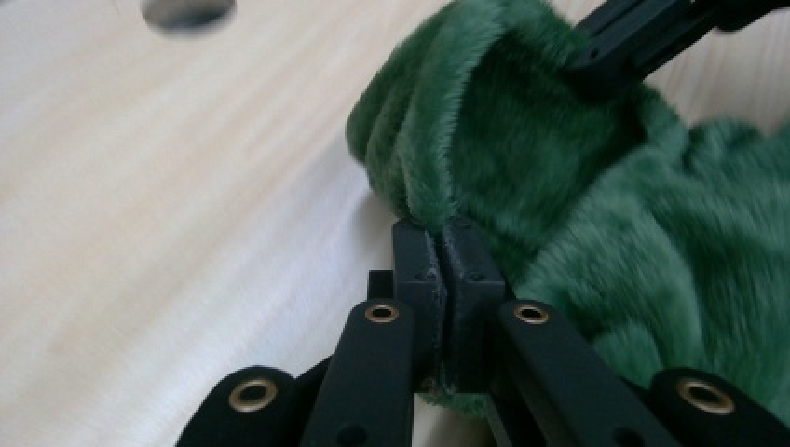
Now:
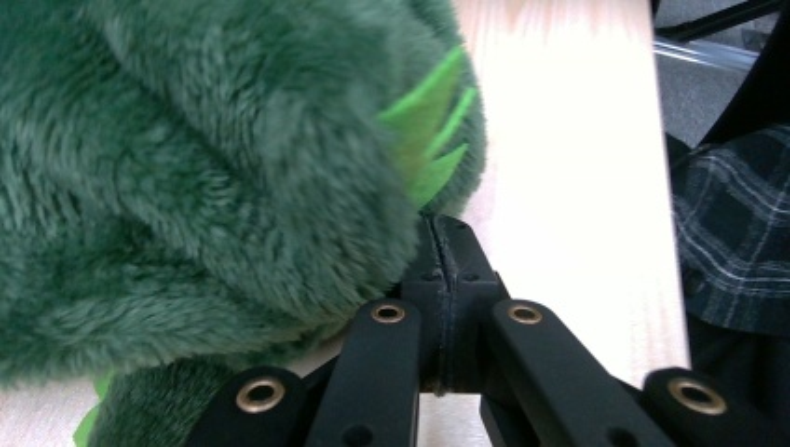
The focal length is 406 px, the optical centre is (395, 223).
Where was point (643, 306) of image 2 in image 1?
out of view
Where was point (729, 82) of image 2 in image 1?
out of view
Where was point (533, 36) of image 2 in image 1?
out of view
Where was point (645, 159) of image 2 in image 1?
out of view
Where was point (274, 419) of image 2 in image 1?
on the gripper
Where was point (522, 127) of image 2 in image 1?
out of view
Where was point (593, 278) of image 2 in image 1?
out of view
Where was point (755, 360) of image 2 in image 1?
out of view
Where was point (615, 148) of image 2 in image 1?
out of view
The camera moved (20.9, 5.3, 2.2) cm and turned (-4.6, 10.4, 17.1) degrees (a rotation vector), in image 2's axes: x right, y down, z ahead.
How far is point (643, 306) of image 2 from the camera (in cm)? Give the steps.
In image 1: out of view, so can't triangulate
Depth by eye ≈ 13.5 cm
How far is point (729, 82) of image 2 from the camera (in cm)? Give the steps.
In image 1: out of view, so can't triangulate
Depth by eye ≈ 105.6 cm
